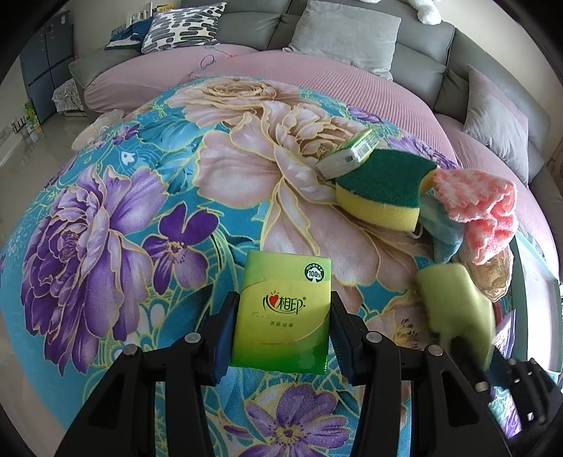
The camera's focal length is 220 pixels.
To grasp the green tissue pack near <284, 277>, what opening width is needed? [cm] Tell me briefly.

Just about 5 centimeters.

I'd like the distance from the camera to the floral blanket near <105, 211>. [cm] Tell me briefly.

It's about 16 centimeters away.

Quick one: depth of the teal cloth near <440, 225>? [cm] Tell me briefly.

About 15 centimeters from the camera.

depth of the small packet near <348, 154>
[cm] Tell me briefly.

17 centimeters.

